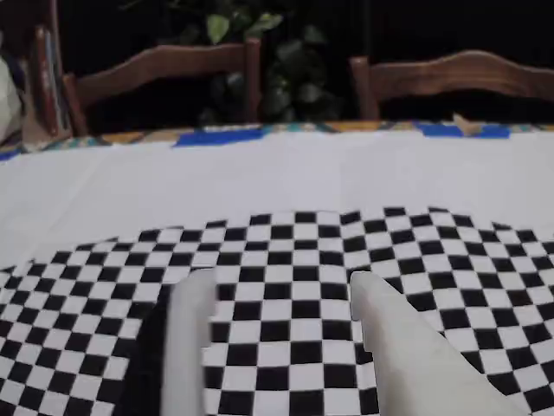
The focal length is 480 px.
I'd like the distance from the camera to point column 121, row 276.
=> about 35.1 centimeters
Checking: how far is point column 66, row 295 from my camera right now?
=> about 32.7 centimeters
Depth to point column 20, row 61, please.
=> about 109.5 centimeters
How long would a straight line from point column 121, row 276 to point column 66, row 295 be?
=> about 5.3 centimeters
what is distance between point column 20, row 61 and point column 348, row 374
=> about 133.0 centimeters
